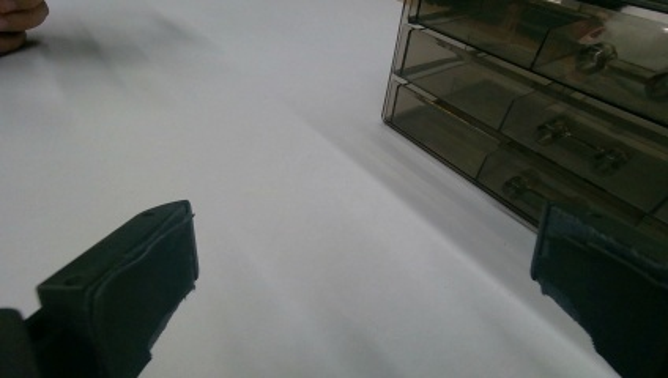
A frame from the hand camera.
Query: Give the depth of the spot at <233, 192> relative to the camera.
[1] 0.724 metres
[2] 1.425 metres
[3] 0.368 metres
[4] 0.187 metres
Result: 4
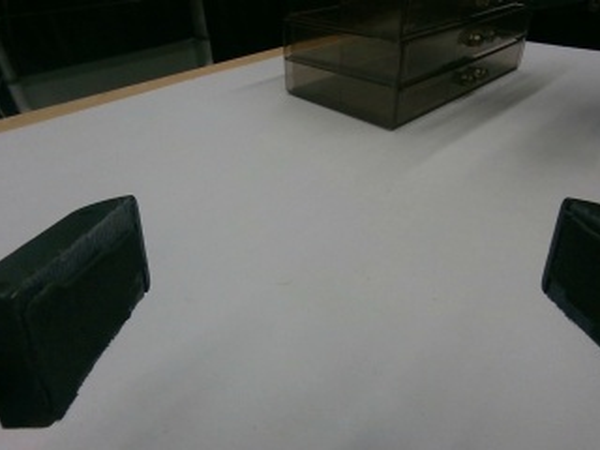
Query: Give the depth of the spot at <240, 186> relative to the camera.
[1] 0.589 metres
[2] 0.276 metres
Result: 2
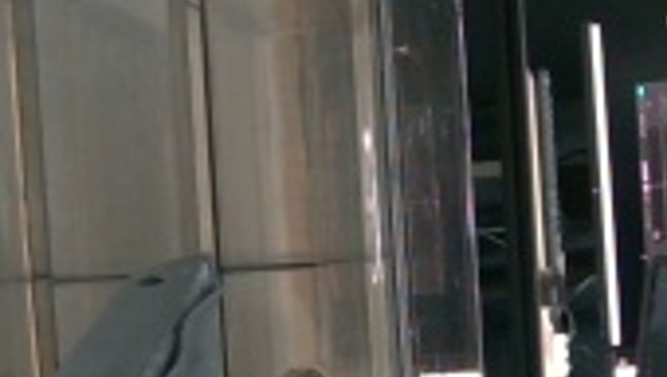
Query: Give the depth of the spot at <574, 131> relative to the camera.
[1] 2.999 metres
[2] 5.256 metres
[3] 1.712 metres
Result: 3
